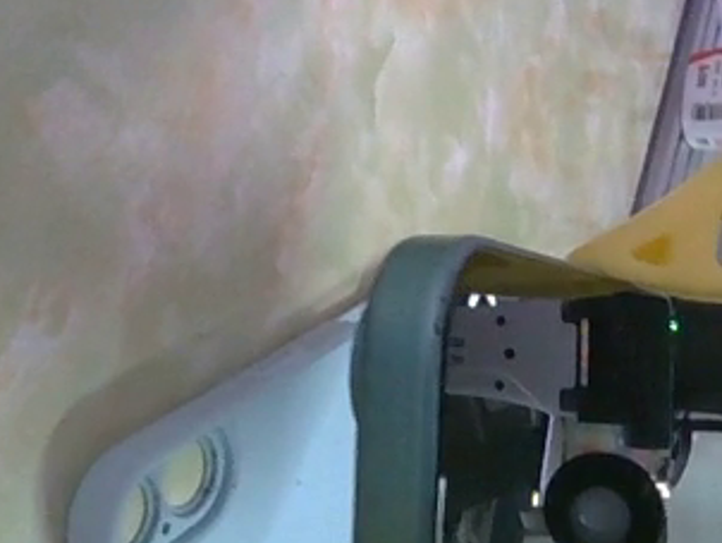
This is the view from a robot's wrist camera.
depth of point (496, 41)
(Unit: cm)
32.1 cm.
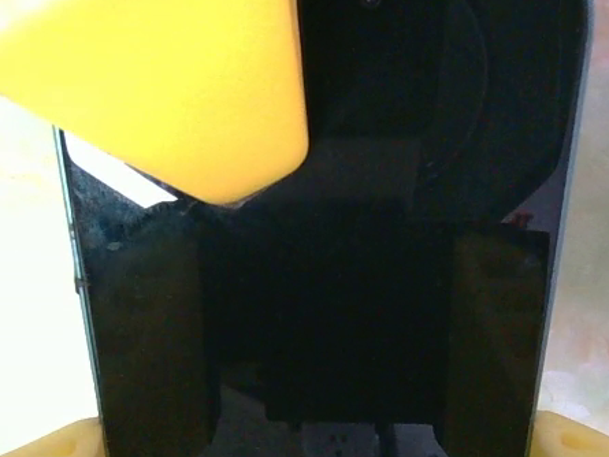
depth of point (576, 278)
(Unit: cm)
17.0 cm.
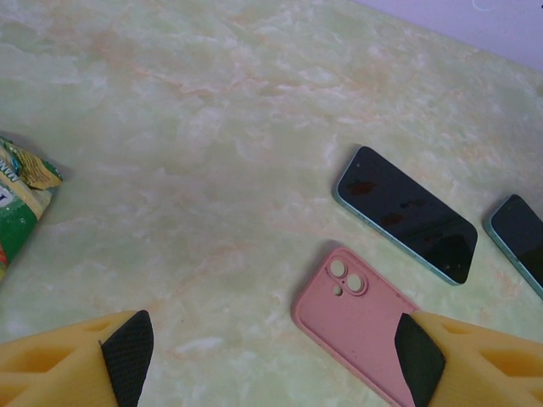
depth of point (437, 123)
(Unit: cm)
38.9 cm.
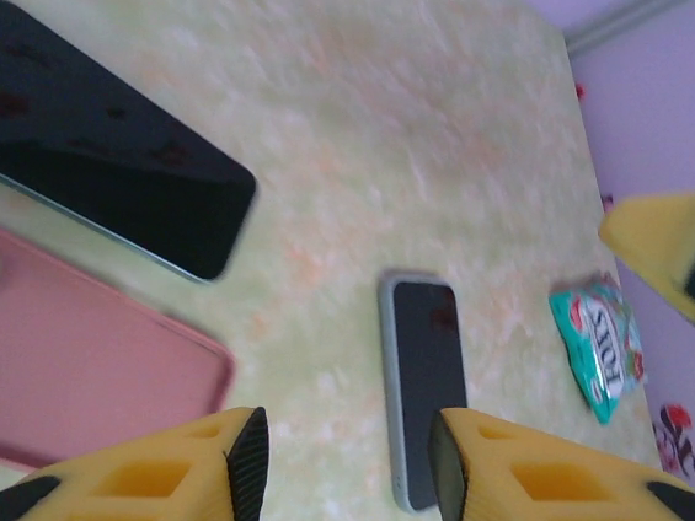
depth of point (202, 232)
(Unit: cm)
24.4 cm.
